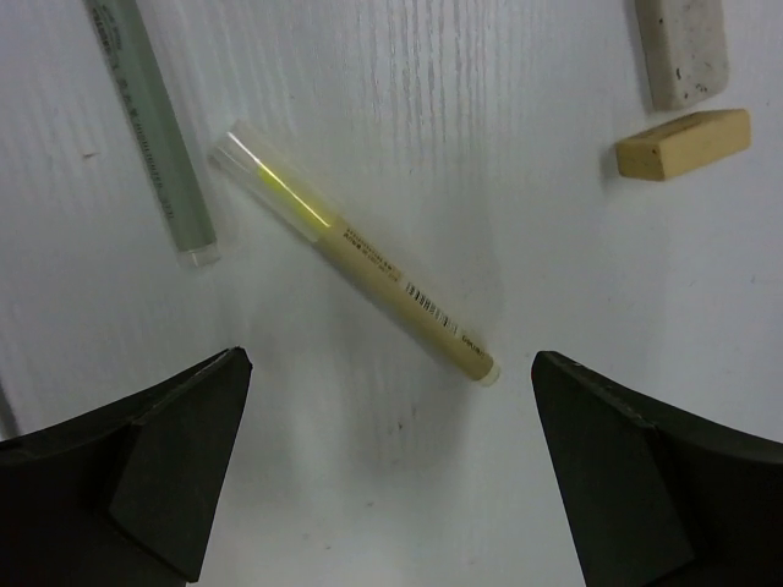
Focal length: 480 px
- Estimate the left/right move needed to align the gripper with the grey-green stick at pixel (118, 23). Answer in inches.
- My estimate is 2.7in left.
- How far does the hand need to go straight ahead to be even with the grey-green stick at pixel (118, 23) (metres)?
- Approx. 0.048m.
